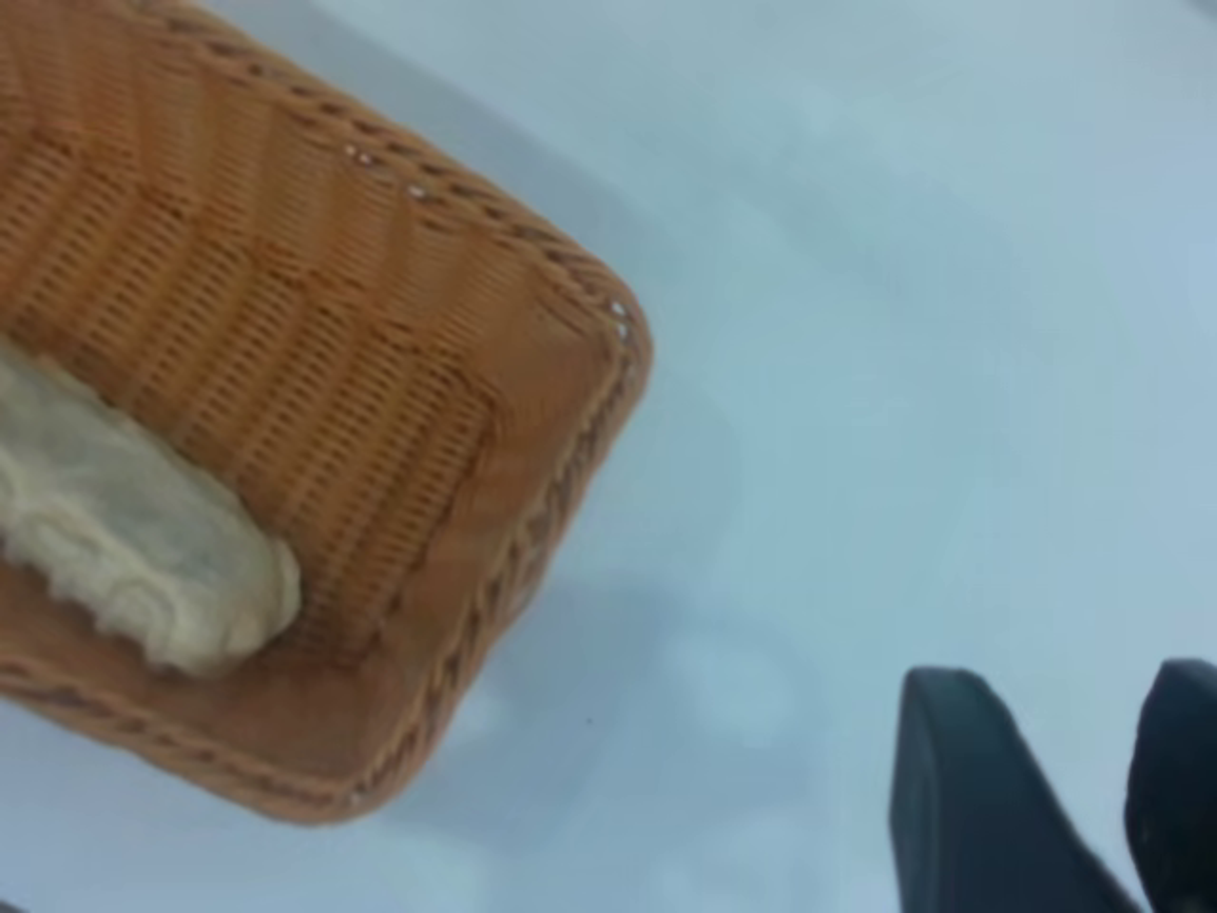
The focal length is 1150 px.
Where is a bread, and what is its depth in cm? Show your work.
Location: (135, 533)
Edges: (61, 600), (170, 447)
Span in pixels = sqrt((170 - 61)^2 + (600 - 447)^2) = 188 px
Real span ≈ 6.2 cm
Distance = focal length * real span / span in pixels = 1150 * 6.2 / 188 = 37.9 cm
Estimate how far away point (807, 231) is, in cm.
48.7
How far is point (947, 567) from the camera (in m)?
0.48
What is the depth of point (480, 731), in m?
0.44
